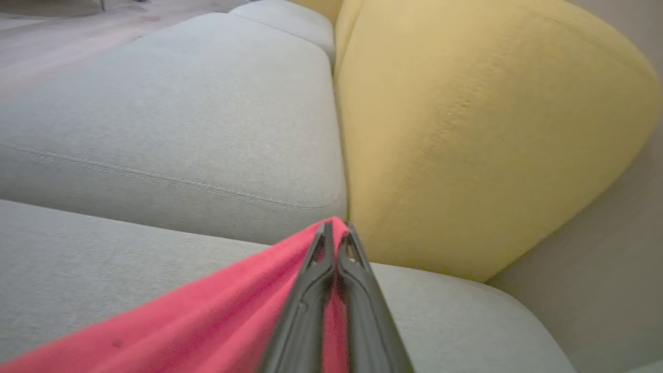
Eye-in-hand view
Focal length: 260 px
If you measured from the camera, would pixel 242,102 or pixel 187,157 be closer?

Should be pixel 187,157.

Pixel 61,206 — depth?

0.332 m or so.

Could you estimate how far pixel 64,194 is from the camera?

It's roughly 0.328 m from the lens.

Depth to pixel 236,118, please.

Close to 0.448 m.

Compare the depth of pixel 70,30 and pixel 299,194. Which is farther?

It would be pixel 70,30.

